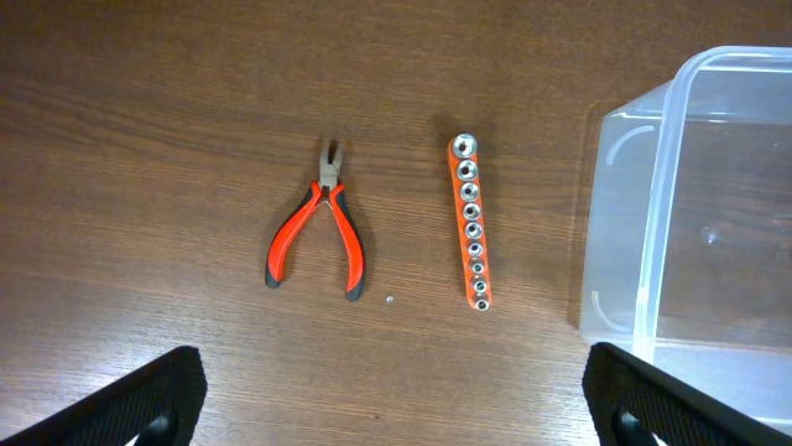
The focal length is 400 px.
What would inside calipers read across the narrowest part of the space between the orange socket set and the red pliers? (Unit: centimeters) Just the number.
7
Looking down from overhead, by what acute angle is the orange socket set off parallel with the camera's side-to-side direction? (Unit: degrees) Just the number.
82
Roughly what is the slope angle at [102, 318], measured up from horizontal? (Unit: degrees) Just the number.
0
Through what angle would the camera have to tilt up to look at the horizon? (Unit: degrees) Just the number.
85
